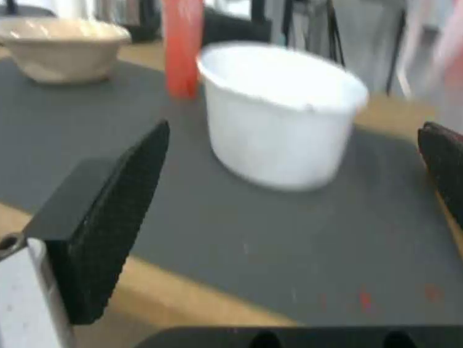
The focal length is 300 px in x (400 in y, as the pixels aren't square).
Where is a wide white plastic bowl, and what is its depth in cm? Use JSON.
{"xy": [282, 105], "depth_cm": 31.3}
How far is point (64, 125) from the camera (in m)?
0.406
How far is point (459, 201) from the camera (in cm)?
9.9
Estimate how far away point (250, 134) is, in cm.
34.2
